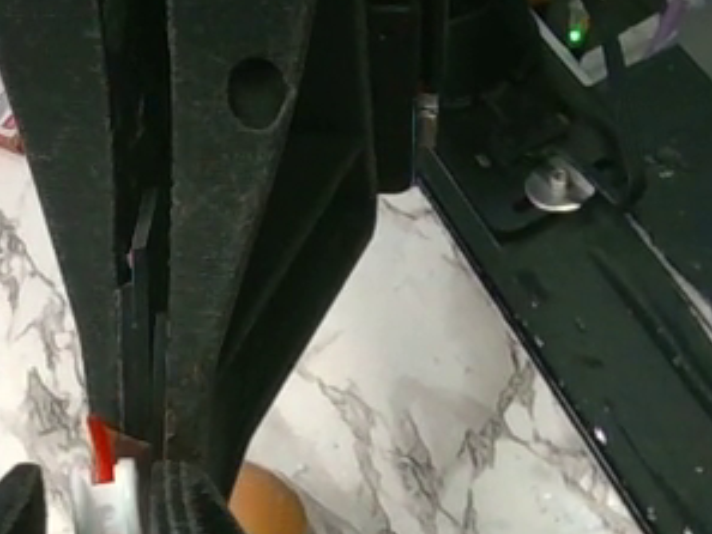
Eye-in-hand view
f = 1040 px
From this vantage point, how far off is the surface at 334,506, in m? 0.427 m.
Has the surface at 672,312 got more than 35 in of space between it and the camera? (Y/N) N.
